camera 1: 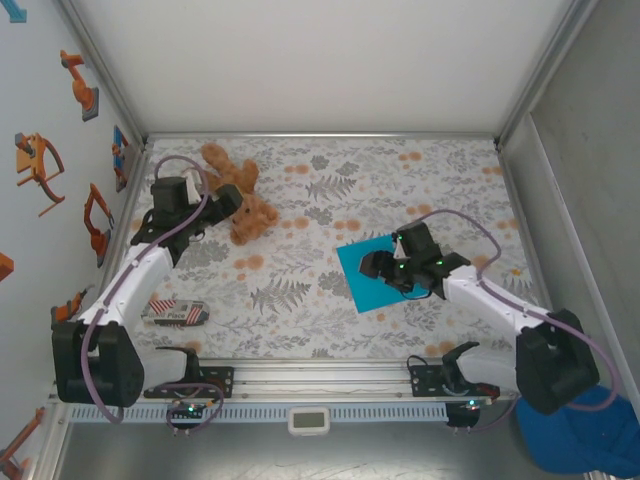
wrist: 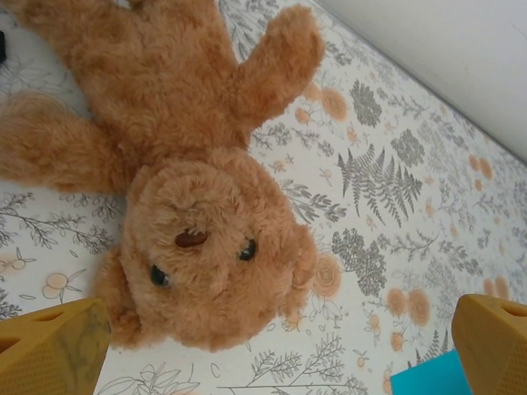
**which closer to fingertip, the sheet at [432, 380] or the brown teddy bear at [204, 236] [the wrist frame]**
the brown teddy bear

